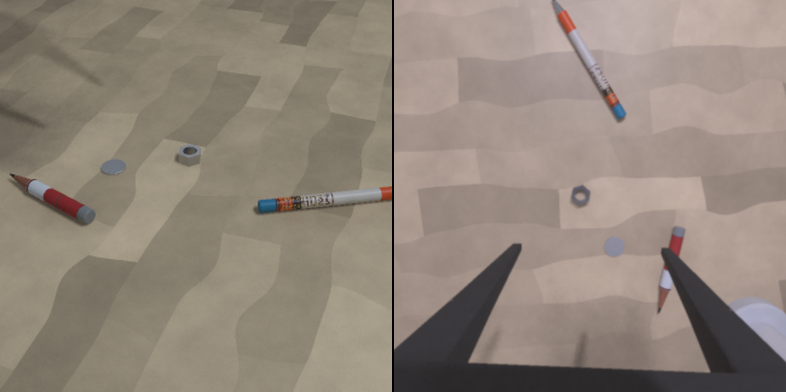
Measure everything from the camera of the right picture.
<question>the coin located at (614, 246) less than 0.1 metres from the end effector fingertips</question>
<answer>no</answer>
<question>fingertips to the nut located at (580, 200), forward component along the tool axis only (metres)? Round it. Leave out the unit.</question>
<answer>0.19</answer>
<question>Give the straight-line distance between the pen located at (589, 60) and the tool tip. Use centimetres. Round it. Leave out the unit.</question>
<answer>24</answer>
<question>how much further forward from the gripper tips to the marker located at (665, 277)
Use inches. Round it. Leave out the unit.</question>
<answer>7</answer>
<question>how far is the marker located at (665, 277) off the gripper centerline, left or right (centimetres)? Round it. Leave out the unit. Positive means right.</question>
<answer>+8</answer>
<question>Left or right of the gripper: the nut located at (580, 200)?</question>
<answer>left</answer>
